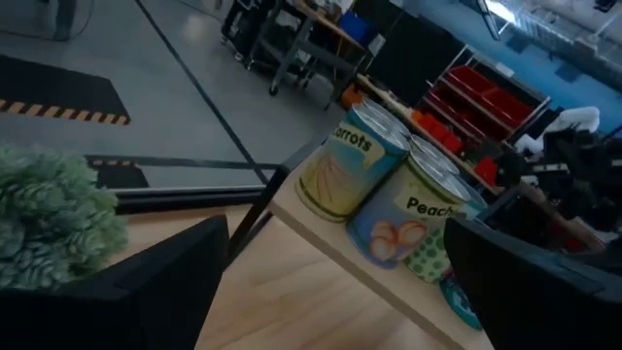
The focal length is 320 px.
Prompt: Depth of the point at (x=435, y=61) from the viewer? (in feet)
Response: 10.3 ft.

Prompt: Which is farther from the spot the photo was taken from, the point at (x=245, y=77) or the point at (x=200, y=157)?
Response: The point at (x=245, y=77).

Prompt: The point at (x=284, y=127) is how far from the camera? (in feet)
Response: 10.5 ft.

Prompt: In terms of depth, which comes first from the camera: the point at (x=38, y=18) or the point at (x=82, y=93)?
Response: The point at (x=82, y=93).

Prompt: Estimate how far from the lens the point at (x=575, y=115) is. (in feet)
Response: 6.6 ft.

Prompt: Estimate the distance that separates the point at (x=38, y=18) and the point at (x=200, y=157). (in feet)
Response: 4.8 ft.

